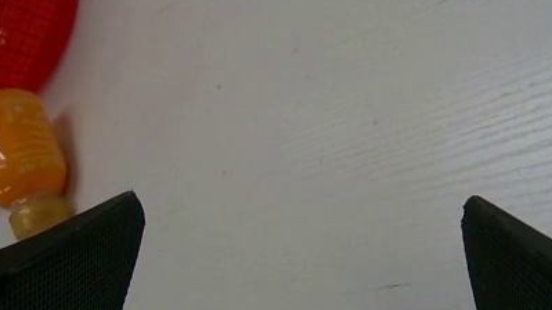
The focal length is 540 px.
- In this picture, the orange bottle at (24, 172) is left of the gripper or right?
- Left.
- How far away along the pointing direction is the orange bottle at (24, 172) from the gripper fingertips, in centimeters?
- 15.7cm.
